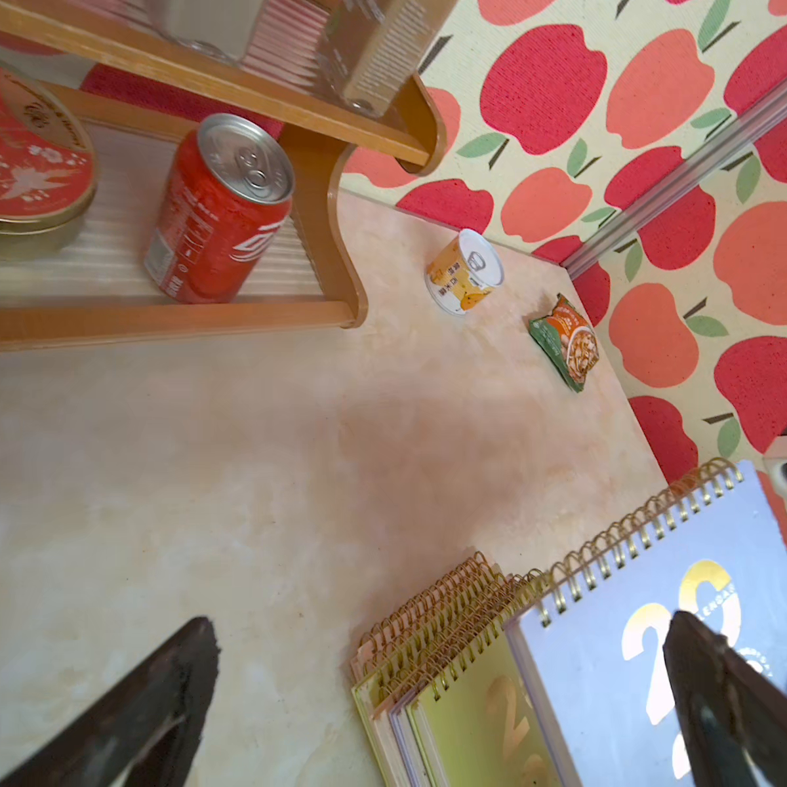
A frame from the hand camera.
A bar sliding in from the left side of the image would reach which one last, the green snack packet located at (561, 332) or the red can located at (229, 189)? the green snack packet
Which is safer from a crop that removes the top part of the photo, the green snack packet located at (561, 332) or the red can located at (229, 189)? the green snack packet
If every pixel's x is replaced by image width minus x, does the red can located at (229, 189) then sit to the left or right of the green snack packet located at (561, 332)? right
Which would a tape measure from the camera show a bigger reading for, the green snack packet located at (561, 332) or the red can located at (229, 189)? the green snack packet
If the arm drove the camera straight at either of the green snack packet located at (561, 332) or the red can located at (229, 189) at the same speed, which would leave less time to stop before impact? the red can
